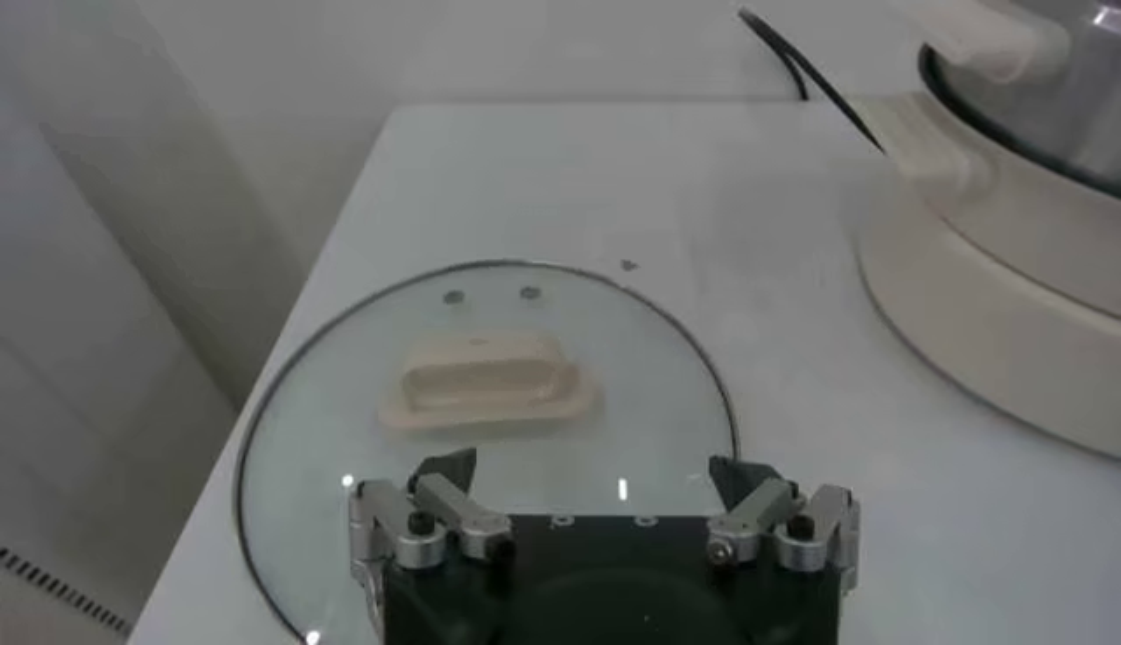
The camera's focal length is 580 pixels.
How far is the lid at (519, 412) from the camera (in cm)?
33.7
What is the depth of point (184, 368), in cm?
71.6
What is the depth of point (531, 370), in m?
0.310
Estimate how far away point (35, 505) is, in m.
0.535
